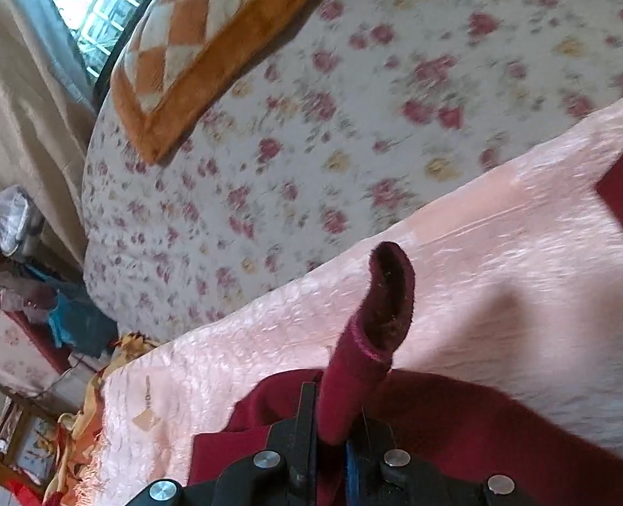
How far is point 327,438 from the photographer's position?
0.081 meters

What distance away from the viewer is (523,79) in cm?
21.0

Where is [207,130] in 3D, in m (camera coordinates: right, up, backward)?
(-0.128, 0.157, -0.387)

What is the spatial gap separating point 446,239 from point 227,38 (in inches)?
12.28

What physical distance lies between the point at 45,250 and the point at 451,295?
139.9 cm

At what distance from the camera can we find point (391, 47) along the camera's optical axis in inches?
10.17

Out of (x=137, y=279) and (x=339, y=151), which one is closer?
(x=339, y=151)

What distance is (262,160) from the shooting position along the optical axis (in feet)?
1.197

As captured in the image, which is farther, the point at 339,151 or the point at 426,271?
the point at 339,151

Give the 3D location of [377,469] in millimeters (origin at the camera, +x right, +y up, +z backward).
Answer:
(17, -53, -70)

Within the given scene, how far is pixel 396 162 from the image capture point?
288 millimetres

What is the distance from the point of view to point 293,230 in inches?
14.42

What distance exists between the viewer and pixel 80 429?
0.521 m

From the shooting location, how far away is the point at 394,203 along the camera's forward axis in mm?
297

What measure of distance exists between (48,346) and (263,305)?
90.9 centimetres

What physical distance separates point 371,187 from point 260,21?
214 mm
